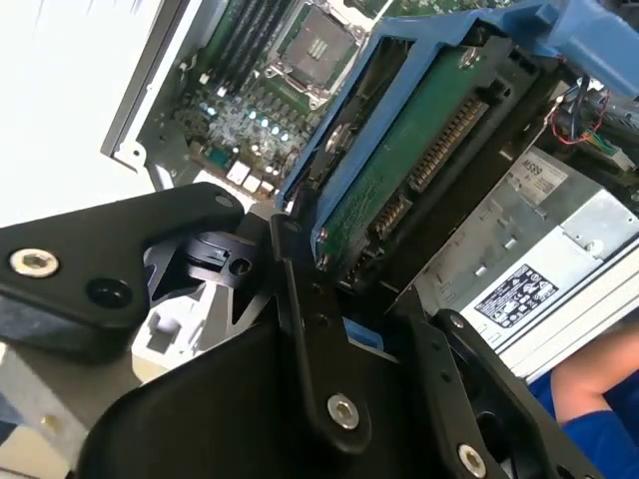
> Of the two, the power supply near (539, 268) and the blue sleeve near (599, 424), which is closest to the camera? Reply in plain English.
The closer one is the power supply.
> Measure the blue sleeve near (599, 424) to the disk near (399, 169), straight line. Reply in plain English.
Around 967 mm, point to point.
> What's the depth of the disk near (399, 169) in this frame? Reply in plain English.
Close to 106 mm.
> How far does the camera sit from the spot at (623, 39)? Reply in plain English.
Maybe 74 mm.
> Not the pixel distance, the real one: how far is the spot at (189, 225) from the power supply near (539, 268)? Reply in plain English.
About 354 mm.
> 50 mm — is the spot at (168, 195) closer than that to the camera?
no
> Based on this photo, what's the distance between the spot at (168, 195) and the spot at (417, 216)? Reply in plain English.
Around 64 mm.
